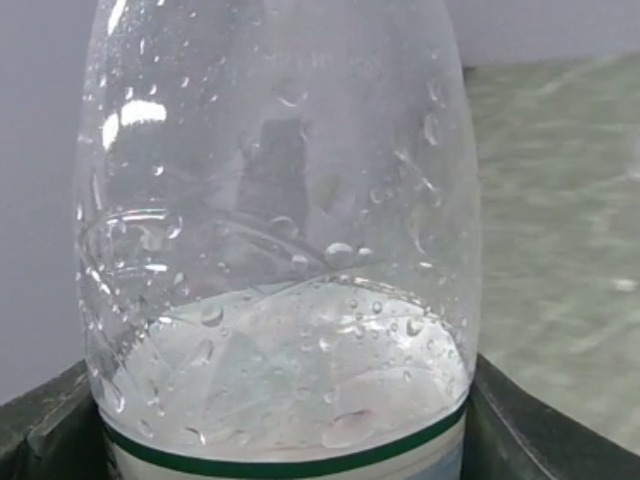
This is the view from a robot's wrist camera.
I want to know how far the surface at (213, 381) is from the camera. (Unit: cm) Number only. 9.9
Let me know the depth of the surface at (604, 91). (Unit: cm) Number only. 75.5
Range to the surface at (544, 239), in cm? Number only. 68.1
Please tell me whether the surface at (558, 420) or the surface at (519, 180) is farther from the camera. surface at (519, 180)
